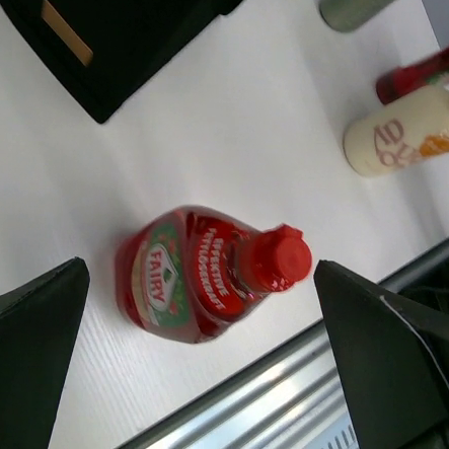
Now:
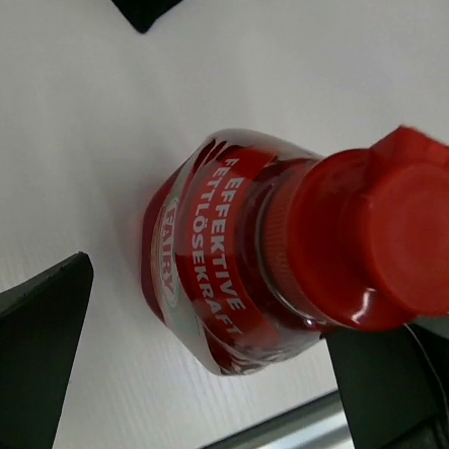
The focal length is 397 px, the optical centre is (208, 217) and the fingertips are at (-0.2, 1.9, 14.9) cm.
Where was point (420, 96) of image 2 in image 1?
[289, 160]
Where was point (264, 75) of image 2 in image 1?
[190, 154]
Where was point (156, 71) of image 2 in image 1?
[114, 151]
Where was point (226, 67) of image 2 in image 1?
[163, 148]
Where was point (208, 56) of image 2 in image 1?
[149, 140]
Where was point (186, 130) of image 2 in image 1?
[142, 194]
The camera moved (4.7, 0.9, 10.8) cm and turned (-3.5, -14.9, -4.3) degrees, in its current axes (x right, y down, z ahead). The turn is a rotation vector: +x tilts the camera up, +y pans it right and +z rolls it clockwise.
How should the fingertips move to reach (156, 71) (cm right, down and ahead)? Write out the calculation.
Match in image 1: (114, 151)
Lens distortion: small
Corrected for the turn = (114, 151) rotated by (3.5, 14.9, 4.3) degrees = (224, 125)
Disparity in x = 224 − 156 = 68 px
Pixels from centre = 224 − 208 = 16 px
Depth = (focal length × move right − pixels from centre × move ahead) / disparity = (397 × 4.7 − 16 × 10.8) / 68 = (1865.9 − 172.8) / 68 = 1693.1 / 68 = 24.9 cm
Right of the camera = (x − centre x) × depth / focal length = (156 − 208) × 24.9 / 397 = -3.3 cm
Down from the camera = (y − centre y) × depth / focal length = (71 − 217) × 24.9 / 397 = -9.2 cm
Offset = (right, down, depth) − fingertips = (-3.3, -9.2, 24.9) − (-0.2, 1.9, 14.9) = (-3.1, -11.1, 10.0) cm
Between the fingers? no
